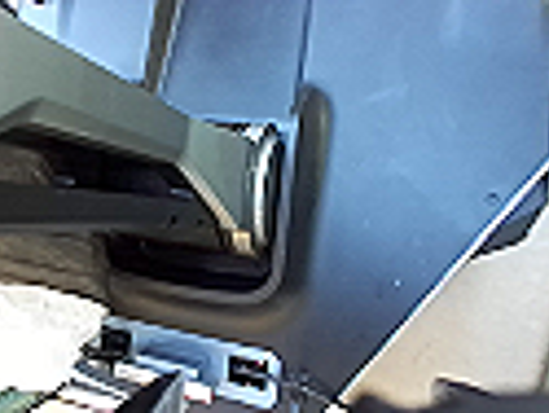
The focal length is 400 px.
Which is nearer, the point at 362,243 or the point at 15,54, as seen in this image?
the point at 15,54

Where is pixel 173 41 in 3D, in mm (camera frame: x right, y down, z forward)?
(-123, -201, 477)

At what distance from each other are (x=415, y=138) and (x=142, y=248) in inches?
11.49

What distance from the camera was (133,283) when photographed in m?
0.391

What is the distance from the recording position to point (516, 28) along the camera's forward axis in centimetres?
37.2

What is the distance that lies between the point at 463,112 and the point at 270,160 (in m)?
0.187

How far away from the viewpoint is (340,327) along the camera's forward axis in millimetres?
367

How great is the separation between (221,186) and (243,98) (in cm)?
17.7

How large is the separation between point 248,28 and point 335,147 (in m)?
0.178

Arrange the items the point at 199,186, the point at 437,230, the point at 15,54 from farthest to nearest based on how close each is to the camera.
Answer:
the point at 437,230
the point at 199,186
the point at 15,54

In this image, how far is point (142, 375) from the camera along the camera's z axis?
38.1 centimetres

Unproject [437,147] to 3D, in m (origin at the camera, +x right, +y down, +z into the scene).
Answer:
(0.148, -0.054, 0.372)

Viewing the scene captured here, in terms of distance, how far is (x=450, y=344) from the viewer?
0.618m

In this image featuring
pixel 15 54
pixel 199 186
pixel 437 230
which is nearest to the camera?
pixel 15 54

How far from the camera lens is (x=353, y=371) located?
363 mm

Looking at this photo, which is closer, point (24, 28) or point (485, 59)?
point (24, 28)

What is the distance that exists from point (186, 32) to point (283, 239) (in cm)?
28.6

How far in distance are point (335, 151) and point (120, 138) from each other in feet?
0.779

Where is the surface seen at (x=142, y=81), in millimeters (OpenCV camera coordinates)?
(-156, -148, 462)

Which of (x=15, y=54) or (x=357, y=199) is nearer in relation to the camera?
(x=15, y=54)

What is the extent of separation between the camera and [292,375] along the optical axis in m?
0.374

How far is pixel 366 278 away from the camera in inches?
14.42

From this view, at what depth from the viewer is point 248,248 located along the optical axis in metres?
0.337
